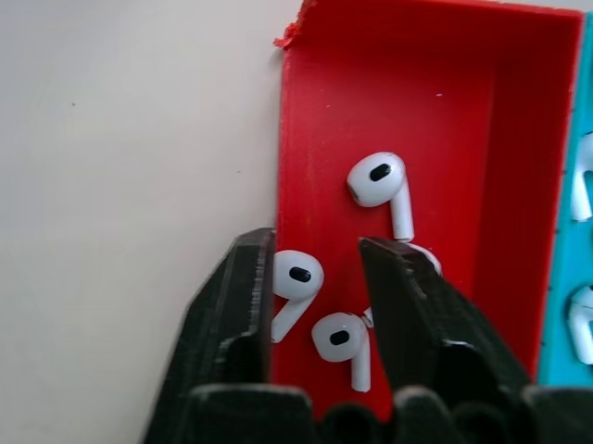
Query: what depth is the point at 497,145 at
No need to be exact. Tell me briefly.
Result: Depth: 13 cm.
Query: Give me the depth of the red tray at 435,102. No need to be exact. Answer in a sentence.
Result: It's 12 cm away.
Query: Estimate depth: the point at 274,170. No need to be exact. Tell me briefly.
Result: Roughly 12 cm.
Query: Is the point at 233,82 at a shallower depth than the point at 236,311? Write 1 for yes and 0 for no.
Result: 0
Query: Please tell me the depth of the point at 466,235 as seen from the camera. No need to be exact. Tell me briefly.
Result: Depth: 13 cm.
Query: What depth would a depth sensor at the camera report for the point at 218,21? No need to be exact. Answer in a sentence.
Result: It's roughly 12 cm from the lens.
